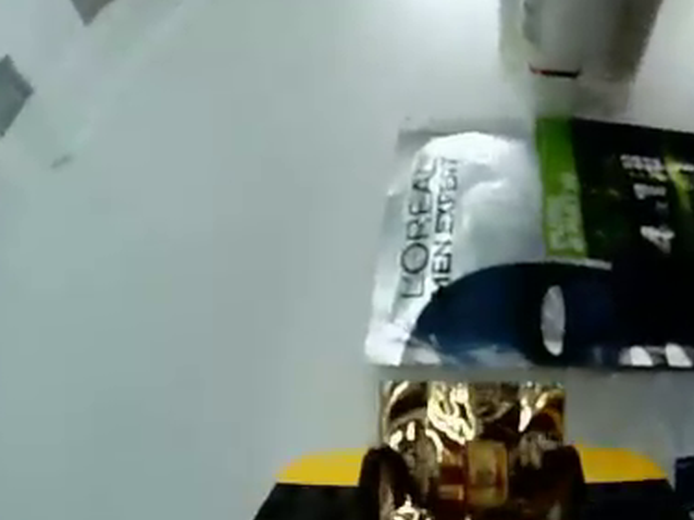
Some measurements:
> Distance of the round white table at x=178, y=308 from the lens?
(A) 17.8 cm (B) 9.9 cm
(A)
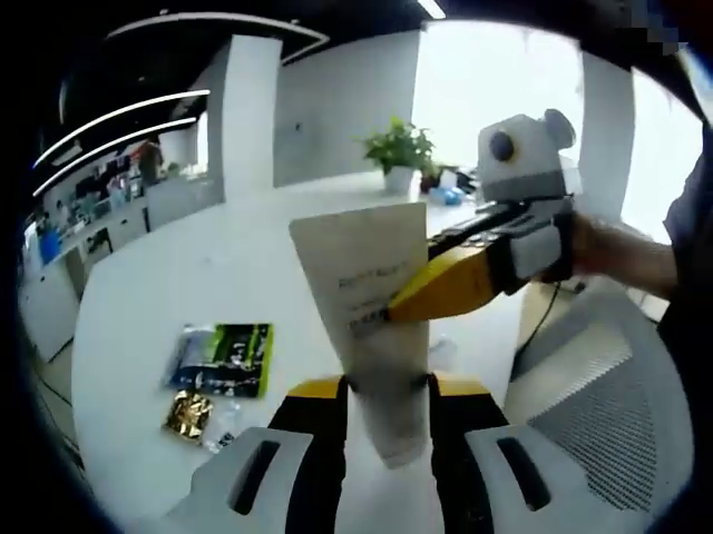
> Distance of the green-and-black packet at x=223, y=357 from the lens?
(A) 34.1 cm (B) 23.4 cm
(B)
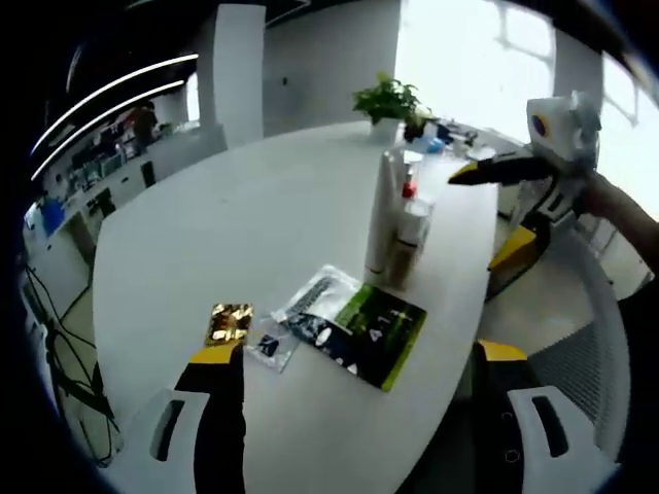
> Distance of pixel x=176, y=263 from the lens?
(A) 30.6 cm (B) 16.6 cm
(A)
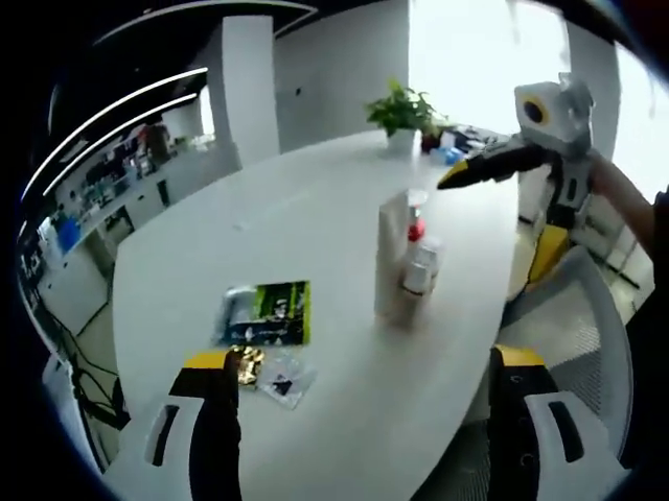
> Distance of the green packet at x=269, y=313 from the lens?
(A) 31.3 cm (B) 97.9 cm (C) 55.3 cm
(A)
